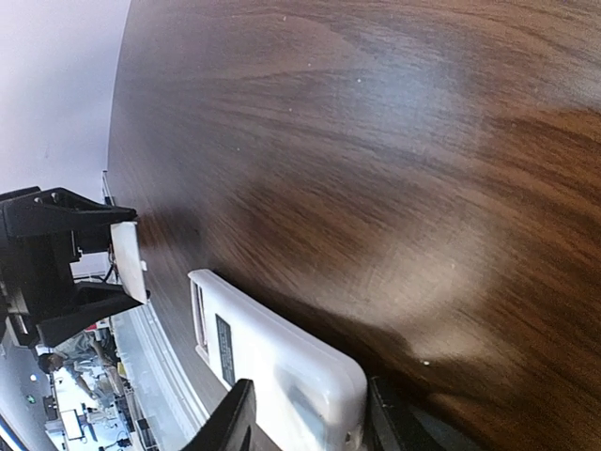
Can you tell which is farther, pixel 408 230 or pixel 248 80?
pixel 248 80

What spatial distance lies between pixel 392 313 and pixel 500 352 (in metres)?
0.04

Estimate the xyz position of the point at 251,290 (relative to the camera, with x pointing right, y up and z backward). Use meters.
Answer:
(-0.026, -0.033, -0.152)

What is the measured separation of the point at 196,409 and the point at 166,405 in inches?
5.60

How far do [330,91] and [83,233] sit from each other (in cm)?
19.9

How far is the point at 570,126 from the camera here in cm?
5.0

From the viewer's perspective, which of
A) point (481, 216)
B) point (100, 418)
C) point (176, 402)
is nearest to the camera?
point (481, 216)

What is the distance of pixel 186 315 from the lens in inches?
9.22

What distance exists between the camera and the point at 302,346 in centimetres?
10.0

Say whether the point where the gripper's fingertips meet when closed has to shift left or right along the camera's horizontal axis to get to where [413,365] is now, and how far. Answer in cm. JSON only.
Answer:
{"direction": "right", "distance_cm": 3.1}

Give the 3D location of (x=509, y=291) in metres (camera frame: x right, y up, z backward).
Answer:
(0.049, -0.016, -0.065)

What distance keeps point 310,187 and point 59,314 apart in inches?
6.85

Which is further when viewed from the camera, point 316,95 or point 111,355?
point 111,355

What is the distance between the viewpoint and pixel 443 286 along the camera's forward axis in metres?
0.08

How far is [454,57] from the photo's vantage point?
69mm

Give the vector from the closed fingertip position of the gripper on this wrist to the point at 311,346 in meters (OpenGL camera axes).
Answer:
(0.000, 0.014, -0.007)

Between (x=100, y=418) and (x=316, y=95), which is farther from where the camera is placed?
(x=100, y=418)

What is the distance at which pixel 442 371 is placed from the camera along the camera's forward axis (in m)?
0.08

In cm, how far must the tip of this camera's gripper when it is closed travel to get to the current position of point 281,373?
1.4

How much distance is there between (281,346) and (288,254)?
38mm

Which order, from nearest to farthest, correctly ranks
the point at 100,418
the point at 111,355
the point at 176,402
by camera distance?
the point at 176,402 → the point at 100,418 → the point at 111,355

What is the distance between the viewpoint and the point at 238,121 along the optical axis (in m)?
0.15

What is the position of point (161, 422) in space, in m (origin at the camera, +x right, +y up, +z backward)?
(-0.248, -0.342, -0.437)

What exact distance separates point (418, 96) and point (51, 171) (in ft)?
2.50

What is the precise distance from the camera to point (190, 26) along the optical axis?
19.7 centimetres

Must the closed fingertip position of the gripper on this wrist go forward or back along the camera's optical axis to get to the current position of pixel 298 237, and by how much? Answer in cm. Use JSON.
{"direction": "forward", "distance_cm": 2.9}

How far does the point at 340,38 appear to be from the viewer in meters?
0.10
